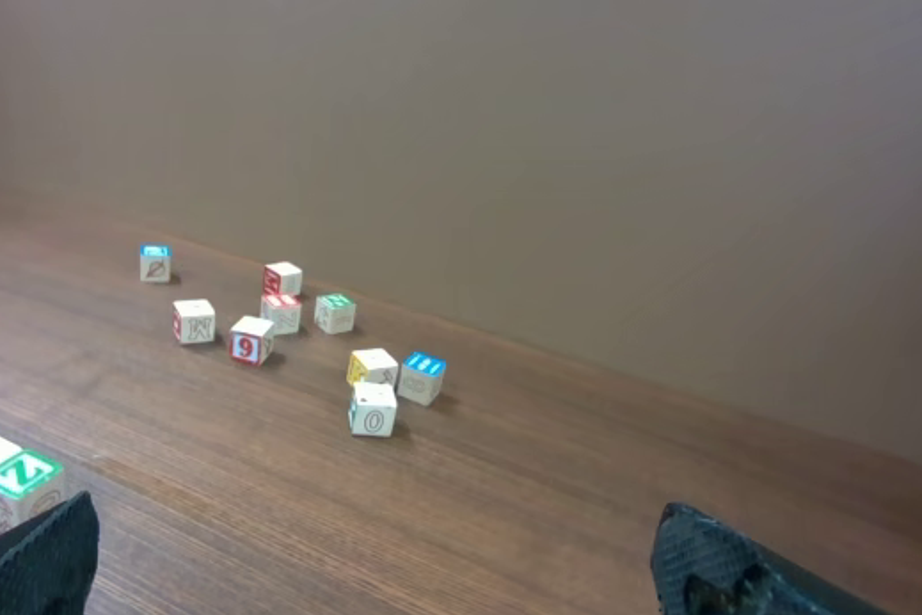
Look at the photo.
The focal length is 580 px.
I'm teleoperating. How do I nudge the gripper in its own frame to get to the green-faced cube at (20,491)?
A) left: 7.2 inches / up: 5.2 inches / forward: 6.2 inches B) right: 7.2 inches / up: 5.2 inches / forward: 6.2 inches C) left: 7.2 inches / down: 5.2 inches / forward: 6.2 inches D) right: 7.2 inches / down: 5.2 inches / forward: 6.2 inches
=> C) left: 7.2 inches / down: 5.2 inches / forward: 6.2 inches
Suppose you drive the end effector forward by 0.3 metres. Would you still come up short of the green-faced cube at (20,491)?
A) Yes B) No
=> B) No
